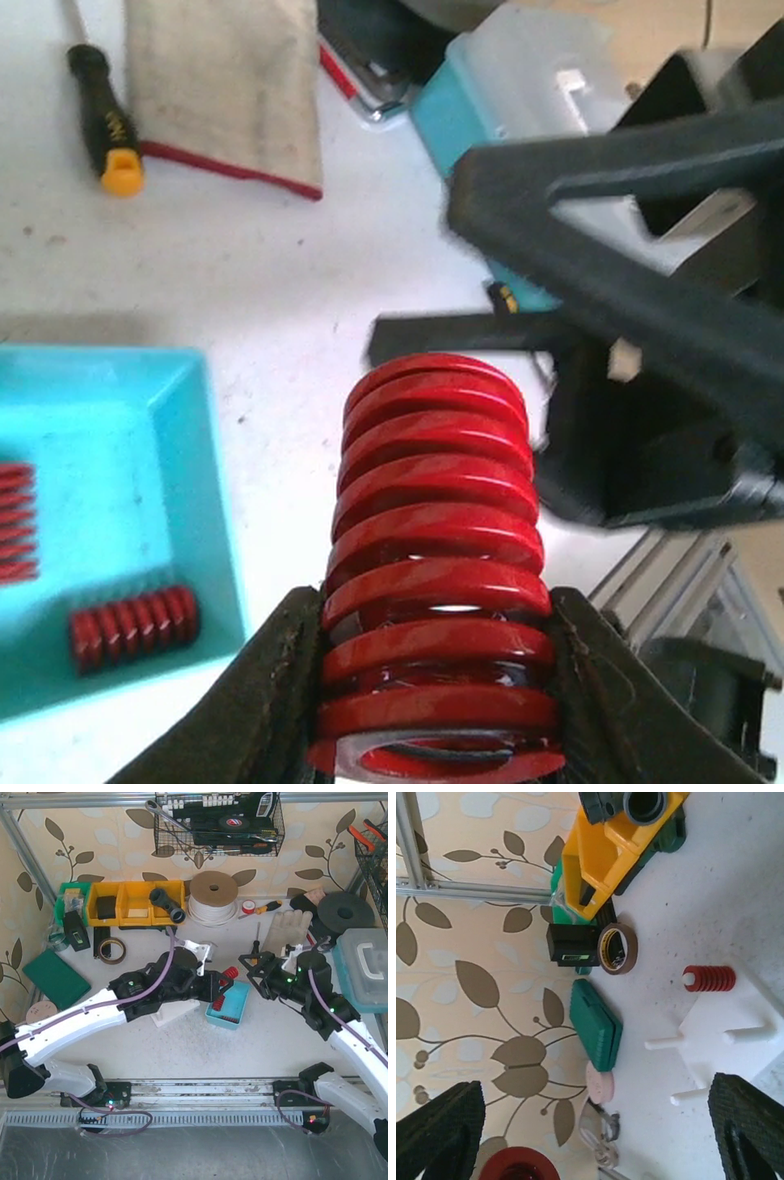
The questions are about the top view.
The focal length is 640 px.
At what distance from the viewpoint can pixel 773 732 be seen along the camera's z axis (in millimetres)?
285

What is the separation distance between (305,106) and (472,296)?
19.9 cm

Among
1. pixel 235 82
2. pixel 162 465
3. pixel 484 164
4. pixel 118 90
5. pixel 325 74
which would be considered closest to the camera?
pixel 484 164

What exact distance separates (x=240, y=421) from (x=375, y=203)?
22.6cm

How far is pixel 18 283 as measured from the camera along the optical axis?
35.1 centimetres

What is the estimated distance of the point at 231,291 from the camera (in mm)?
420

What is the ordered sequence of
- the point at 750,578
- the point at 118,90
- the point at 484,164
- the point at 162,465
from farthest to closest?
the point at 750,578
the point at 118,90
the point at 162,465
the point at 484,164

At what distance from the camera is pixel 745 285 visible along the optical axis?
0.416 ft

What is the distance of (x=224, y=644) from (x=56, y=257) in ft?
0.76

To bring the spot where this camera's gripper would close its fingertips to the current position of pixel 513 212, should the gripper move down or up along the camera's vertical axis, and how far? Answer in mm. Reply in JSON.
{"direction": "up", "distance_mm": 62}

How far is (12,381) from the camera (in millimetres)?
295

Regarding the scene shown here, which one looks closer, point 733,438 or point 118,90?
point 733,438

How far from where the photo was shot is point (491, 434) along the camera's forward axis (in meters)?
0.09

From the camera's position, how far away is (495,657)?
0.233 ft

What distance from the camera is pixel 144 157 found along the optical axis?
418mm

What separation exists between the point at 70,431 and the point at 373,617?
0.30 metres

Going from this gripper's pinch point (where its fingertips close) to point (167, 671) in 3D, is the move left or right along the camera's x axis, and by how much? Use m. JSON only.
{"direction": "left", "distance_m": 0.102}

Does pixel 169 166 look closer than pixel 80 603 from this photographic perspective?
No

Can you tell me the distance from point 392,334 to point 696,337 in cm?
9.3

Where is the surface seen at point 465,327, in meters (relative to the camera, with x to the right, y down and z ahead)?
(0.019, -0.017, 0.169)

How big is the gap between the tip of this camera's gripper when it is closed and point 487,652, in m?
0.03

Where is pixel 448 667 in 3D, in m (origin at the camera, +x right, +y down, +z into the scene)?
(0.006, 0.031, 0.071)

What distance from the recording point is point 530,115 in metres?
0.50

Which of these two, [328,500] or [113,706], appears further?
[328,500]

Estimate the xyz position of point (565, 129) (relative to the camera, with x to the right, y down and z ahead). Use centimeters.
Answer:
(13.7, -20.6, 49.2)

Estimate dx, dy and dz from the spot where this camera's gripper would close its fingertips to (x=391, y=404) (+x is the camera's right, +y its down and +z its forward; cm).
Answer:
(-0.8, -3.3, 0.4)

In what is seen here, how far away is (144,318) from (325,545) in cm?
17.2
